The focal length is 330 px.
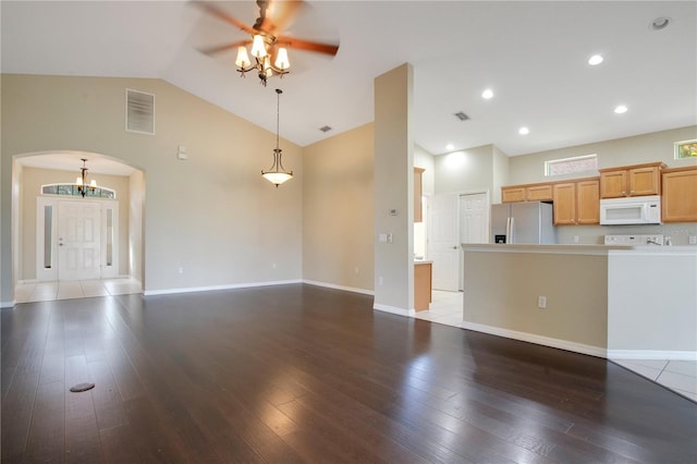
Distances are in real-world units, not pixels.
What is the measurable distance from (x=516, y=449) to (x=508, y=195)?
6.10 meters

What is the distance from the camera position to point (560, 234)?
6.53 m

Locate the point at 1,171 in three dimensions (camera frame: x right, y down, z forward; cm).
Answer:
(-552, -96, 528)

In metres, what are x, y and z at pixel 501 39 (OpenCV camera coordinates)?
(1.85, -2.32, 4.02)

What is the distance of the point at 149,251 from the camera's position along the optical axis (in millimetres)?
6438

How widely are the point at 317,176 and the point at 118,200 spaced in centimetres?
614

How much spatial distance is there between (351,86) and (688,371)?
5.42 m

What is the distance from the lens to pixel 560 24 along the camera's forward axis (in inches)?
145

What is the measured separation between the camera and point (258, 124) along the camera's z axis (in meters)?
7.82

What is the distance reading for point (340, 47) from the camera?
466cm

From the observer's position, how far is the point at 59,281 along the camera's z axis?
28.5 feet

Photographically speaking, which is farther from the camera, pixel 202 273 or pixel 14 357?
pixel 202 273

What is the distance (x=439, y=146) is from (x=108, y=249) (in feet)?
31.3

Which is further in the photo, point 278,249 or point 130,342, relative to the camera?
point 278,249

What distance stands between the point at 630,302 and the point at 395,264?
276 centimetres

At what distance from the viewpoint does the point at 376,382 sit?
2.62 metres

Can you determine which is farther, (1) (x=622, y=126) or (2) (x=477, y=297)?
(1) (x=622, y=126)

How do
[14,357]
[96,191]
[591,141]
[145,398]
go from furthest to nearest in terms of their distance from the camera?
[96,191] > [591,141] > [14,357] > [145,398]

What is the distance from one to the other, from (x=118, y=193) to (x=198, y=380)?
9186 mm

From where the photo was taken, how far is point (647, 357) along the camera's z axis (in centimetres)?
314

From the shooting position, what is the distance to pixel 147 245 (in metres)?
6.42

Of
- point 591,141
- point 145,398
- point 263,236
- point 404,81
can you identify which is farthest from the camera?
point 263,236

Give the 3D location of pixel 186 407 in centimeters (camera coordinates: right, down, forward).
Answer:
(-108, 118, 222)
